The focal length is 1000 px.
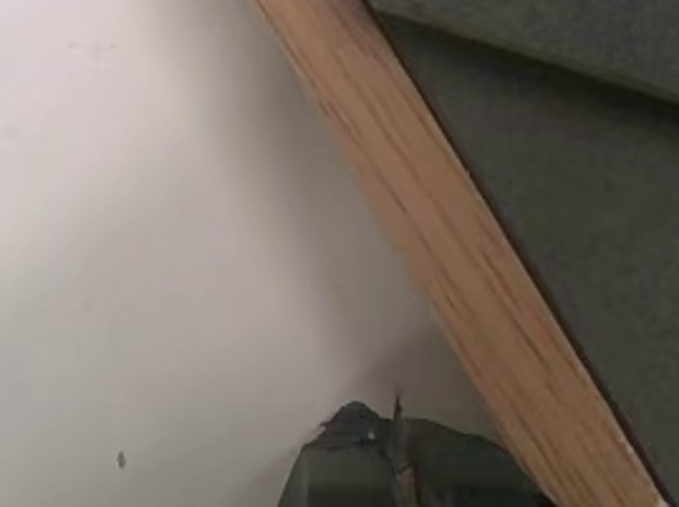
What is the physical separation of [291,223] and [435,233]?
0.105ft

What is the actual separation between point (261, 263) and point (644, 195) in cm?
4.6

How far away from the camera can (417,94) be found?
0.302 feet

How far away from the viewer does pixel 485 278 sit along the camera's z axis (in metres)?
0.086

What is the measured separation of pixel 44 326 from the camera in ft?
0.365

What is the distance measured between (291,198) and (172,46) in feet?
0.086

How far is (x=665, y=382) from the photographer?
3.13 inches

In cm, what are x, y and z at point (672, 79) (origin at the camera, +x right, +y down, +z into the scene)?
(2.8, -1.4, 8.5)

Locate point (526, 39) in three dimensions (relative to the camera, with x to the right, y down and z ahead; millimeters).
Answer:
(16, -18, 89)

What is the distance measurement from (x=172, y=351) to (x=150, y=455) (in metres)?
0.012

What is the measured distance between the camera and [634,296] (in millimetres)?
82

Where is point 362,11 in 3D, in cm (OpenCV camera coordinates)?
(0.2, -2.2, 9.5)

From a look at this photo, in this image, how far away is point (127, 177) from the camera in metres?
0.119

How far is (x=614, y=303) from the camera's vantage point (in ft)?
0.270

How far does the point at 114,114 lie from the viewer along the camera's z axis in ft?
0.404

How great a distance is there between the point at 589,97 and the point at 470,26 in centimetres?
1.2

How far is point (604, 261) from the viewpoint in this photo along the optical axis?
3.28 inches
